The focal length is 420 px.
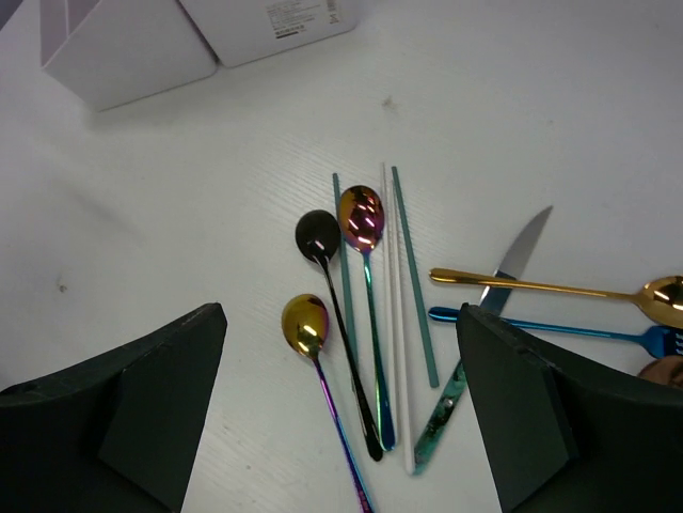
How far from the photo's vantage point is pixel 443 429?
0.311m

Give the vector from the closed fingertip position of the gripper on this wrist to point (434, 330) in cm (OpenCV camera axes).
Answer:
(7.6, 3.9, 18.2)

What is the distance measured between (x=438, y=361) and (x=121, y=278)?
293 mm

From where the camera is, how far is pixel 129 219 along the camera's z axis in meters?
0.404

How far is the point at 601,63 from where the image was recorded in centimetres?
36.3

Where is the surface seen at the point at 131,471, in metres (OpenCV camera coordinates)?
(-0.042, 0.045, 0.086)

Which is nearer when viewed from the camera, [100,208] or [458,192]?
[458,192]

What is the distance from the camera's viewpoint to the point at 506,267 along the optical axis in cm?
33.4

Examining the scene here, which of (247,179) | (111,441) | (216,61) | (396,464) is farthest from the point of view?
(216,61)

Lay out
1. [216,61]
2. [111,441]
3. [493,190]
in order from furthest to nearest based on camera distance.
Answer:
[216,61]
[493,190]
[111,441]

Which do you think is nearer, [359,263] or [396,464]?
[396,464]

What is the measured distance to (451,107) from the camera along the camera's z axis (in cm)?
37.6

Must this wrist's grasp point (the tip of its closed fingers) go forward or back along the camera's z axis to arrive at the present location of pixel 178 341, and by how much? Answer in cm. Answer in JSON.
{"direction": "back", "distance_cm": 3.9}

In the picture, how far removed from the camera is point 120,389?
0.081m

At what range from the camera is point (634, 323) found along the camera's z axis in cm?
30.8

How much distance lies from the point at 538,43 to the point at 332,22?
0.626ft

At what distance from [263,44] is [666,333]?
419 millimetres

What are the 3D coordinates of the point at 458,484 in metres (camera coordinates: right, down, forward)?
(0.087, 0.166, 0.301)

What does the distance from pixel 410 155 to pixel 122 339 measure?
0.999 feet

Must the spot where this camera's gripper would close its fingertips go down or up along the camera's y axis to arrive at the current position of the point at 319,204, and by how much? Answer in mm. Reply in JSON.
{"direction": "up", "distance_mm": 65}

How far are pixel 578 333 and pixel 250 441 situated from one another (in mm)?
266

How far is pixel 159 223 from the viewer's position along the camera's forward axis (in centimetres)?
39.7

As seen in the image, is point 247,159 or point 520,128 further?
point 247,159

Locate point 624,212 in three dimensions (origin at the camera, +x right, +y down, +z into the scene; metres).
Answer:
(0.227, -0.034, 0.329)

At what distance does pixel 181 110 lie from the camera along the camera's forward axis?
0.426m

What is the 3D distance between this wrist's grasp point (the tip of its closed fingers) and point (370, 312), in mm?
192

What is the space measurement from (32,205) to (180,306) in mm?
207
